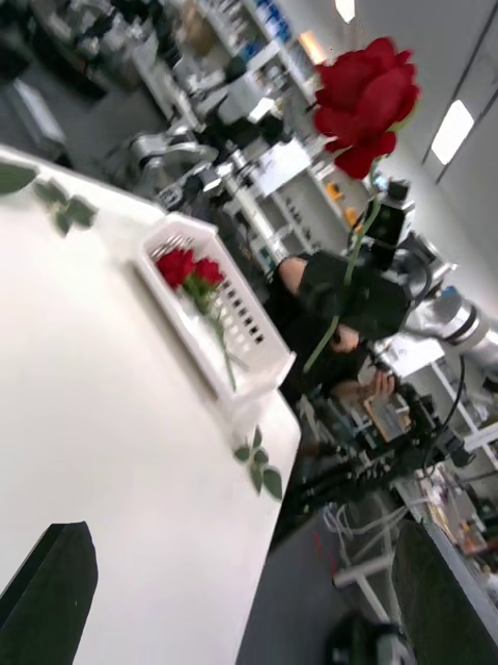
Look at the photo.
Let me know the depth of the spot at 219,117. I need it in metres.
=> 2.19 m.
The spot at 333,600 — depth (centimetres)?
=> Roughly 238 cm from the viewpoint.
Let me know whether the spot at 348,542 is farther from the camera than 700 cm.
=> No
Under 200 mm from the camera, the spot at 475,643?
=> Yes
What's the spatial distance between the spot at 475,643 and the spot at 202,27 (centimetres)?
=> Approximately 663 cm.
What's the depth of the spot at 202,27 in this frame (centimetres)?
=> Its depth is about 527 cm.
